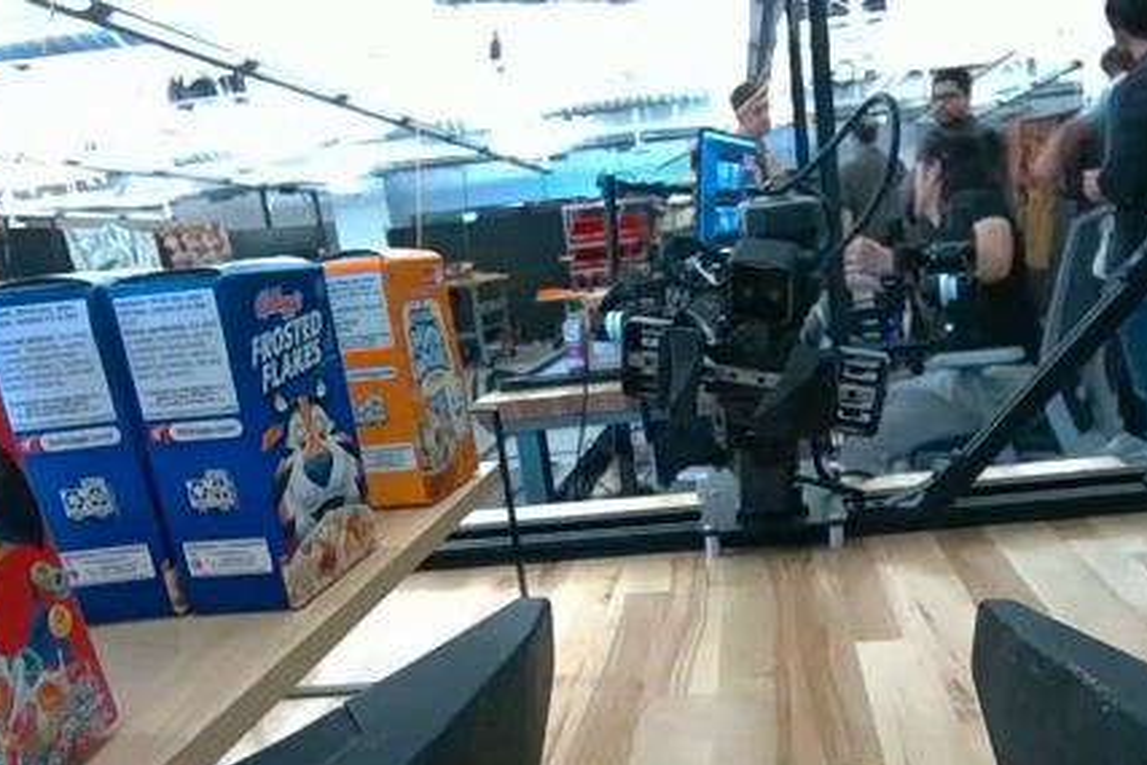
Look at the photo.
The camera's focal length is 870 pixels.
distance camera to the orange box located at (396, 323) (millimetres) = 387
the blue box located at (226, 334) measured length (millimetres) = 119
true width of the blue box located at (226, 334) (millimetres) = 76
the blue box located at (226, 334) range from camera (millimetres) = 288
